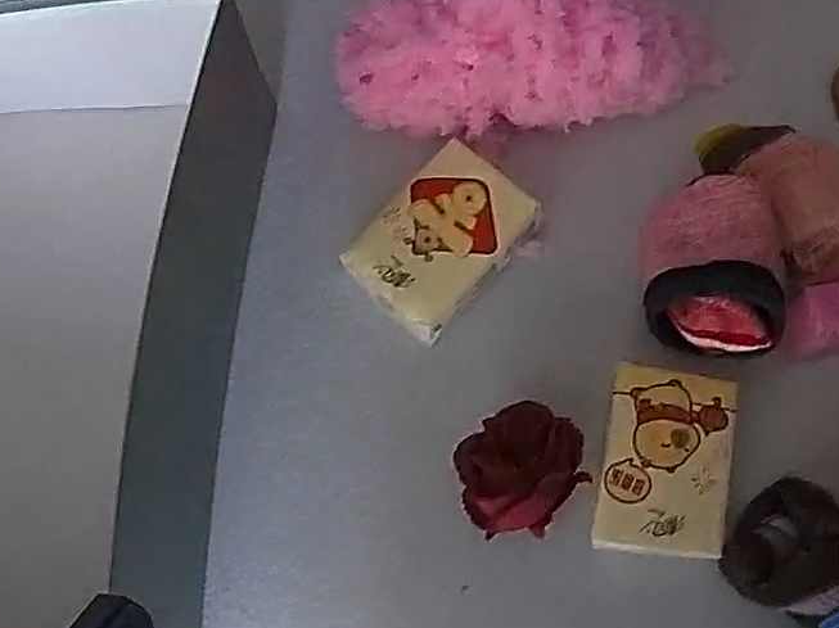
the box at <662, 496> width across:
5.6 cm
